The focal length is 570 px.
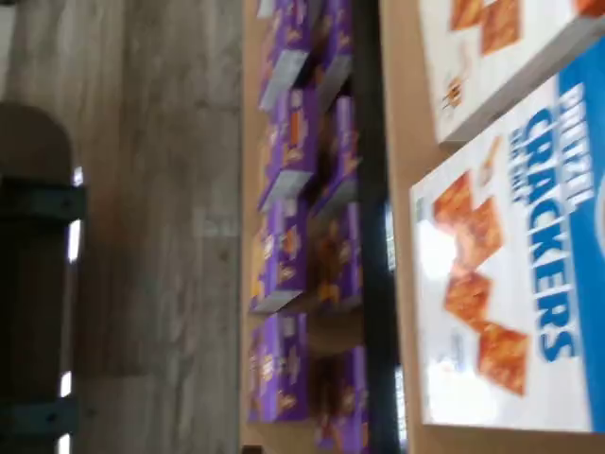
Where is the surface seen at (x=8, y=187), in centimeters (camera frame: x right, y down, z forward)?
(-33.9, -5.5, 64.4)

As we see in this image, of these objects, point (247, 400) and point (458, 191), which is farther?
point (247, 400)

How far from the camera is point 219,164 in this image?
111.4cm

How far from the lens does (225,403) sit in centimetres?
99.1

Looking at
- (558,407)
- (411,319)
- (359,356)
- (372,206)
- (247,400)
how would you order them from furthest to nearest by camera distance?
(247,400)
(359,356)
(372,206)
(411,319)
(558,407)

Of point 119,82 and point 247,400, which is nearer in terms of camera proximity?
point 247,400

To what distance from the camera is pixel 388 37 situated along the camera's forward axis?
396 mm

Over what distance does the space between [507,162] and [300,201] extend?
0.583 metres

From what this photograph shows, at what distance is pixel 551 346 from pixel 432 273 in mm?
105

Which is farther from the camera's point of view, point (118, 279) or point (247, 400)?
point (118, 279)

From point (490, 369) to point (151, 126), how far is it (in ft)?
3.176

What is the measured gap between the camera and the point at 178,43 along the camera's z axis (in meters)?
1.169

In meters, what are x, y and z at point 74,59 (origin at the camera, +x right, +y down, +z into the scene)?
(-0.455, -0.342, 1.105)

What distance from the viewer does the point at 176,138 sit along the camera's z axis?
1.109 metres

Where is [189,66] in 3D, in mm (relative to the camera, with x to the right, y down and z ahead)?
(-245, -345, 1160)

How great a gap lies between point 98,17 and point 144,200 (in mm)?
397

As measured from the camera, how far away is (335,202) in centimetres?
96.8

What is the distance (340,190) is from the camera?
3.002 ft

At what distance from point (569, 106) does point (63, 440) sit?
0.607m

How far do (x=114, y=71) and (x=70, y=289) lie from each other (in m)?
0.591

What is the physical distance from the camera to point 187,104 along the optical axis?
1.135m

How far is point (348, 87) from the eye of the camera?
103.9 cm

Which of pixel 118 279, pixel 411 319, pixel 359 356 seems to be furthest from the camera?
pixel 118 279
